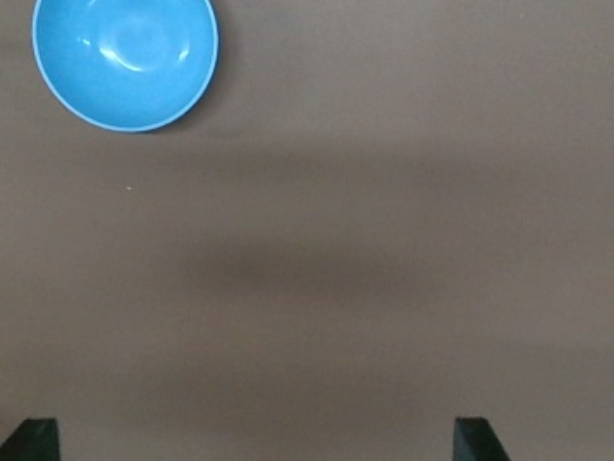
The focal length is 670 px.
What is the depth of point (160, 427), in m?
0.607
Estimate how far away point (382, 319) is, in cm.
57.9
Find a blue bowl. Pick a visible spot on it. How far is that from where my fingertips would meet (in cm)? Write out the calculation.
Where the fingertips would meet: pixel (259, 431), depth ~ 16.4 cm
Blue bowl: pixel (126, 35), depth ~ 52.1 cm
Forward = object depth - fingertip depth = 52.1 - 16.4 = 35.7 cm
Right of the fingertips ~ -12.7 cm
Down from the fingertips ~ -17.5 cm
Distance = sqrt(forward**2 + right**2 + down**2) = sqrt(35.7**2 + (-12.7)**2 + (-17.5)**2) = 41.7 cm
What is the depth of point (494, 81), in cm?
53.4
